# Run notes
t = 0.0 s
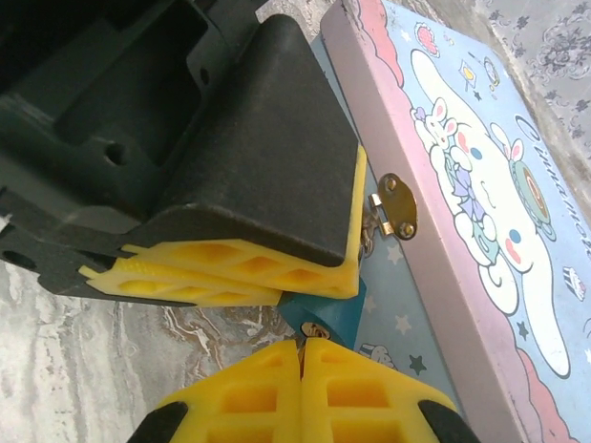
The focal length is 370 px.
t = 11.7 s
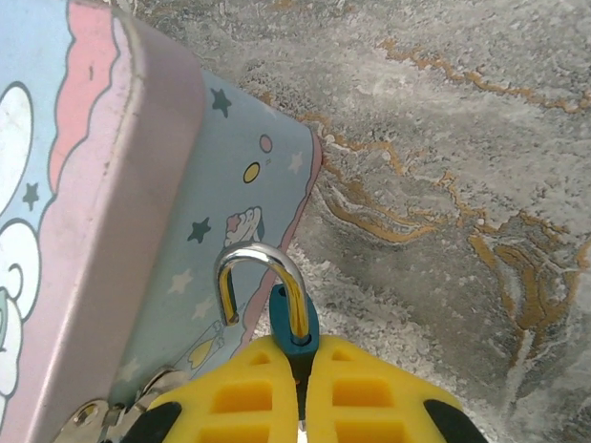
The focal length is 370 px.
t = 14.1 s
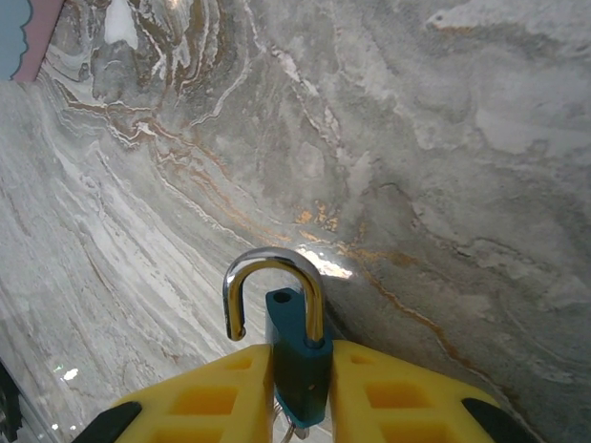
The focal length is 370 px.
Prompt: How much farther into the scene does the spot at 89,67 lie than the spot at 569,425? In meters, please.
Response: Roughly 0.077 m

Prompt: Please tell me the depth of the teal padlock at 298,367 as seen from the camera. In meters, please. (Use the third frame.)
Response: Roughly 0.085 m

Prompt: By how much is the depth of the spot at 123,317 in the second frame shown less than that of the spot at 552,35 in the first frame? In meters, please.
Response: 0.330 m

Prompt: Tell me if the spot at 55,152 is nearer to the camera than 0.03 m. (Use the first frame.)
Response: No

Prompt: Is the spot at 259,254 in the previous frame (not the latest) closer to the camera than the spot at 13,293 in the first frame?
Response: Yes

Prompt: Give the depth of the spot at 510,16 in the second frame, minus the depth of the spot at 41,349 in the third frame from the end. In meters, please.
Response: -0.031 m

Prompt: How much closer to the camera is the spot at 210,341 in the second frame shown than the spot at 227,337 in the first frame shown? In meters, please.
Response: 0.046 m

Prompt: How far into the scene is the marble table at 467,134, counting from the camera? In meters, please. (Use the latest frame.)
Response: Roughly 0.069 m

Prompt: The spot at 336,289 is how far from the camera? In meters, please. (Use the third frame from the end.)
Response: Roughly 0.092 m

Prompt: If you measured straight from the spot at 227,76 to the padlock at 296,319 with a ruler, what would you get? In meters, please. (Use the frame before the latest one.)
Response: Roughly 0.105 m

